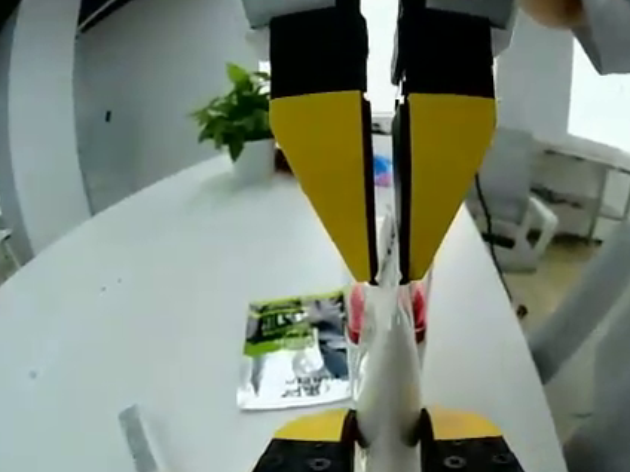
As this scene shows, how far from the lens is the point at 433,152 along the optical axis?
0.066 meters

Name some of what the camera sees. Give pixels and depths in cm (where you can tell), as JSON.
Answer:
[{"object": "potted plant", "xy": [238, 118], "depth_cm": 88.1}, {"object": "small clear bottle", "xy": [153, 462]}, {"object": "white table", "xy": [109, 340], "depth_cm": 32.4}, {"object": "white tube", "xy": [387, 362], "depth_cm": 7.7}]

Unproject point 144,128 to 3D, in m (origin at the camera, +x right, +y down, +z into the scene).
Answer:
(-1.515, -0.959, 2.354)

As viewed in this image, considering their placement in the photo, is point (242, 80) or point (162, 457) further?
point (242, 80)

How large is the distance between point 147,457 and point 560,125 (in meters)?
2.654

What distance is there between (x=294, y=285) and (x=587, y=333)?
1.113ft

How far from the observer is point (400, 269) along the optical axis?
0.076 m

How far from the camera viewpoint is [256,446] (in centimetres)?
19.9

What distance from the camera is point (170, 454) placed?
189 mm

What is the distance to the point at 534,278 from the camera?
5.152 ft

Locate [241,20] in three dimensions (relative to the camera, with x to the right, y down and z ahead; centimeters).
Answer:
(-64.4, -164.7, 195.3)

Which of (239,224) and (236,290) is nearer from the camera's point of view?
(236,290)

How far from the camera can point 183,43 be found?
205.2 cm

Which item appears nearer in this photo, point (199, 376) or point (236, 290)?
point (199, 376)

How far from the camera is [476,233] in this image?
50.0 cm

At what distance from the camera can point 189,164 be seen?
2458 millimetres

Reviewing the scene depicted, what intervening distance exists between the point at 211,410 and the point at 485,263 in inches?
15.64

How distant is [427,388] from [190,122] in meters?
2.589
